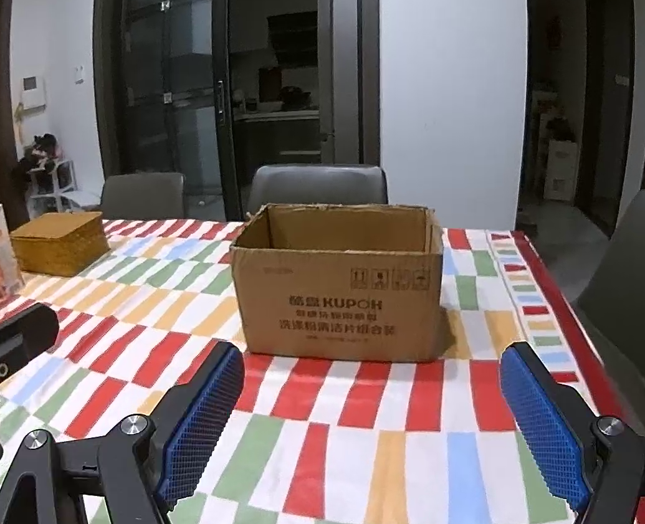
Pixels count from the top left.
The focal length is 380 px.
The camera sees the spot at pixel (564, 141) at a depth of 2.90 meters.
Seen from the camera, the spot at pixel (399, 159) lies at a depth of 1.51 meters.
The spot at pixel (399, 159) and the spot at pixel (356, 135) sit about 0.24 meters from each other.
